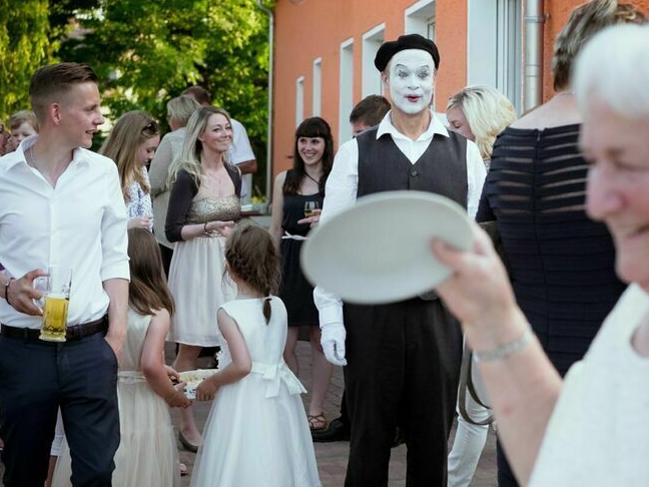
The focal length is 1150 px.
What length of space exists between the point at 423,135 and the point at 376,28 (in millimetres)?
10701

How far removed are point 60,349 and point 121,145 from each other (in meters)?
3.50

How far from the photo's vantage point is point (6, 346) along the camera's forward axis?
430cm

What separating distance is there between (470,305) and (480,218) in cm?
189

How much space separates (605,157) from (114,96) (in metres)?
31.3

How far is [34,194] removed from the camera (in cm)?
427

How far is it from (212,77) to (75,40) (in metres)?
5.30

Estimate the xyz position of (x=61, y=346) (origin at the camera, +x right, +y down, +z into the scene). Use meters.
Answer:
(-0.97, 0.38, 4.27)

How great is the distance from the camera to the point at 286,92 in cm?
2519

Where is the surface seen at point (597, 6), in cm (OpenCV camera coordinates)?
(79, -68, 329)

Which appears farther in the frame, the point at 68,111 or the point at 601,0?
the point at 68,111

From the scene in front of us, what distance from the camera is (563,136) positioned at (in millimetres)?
3264

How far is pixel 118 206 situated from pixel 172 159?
4.60 meters

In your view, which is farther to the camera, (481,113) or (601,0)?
(481,113)

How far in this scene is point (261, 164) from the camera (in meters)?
38.2

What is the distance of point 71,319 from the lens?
4.28 meters

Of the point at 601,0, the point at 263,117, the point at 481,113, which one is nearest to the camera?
the point at 601,0

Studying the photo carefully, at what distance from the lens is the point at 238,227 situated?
539cm

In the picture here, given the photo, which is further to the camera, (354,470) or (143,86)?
(143,86)

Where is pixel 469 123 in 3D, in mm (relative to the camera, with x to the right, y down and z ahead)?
(826, -683, 6529)

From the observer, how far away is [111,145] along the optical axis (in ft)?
25.0

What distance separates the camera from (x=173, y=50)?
30721 mm

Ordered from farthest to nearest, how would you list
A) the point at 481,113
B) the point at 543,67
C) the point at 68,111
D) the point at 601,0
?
1. the point at 543,67
2. the point at 481,113
3. the point at 68,111
4. the point at 601,0
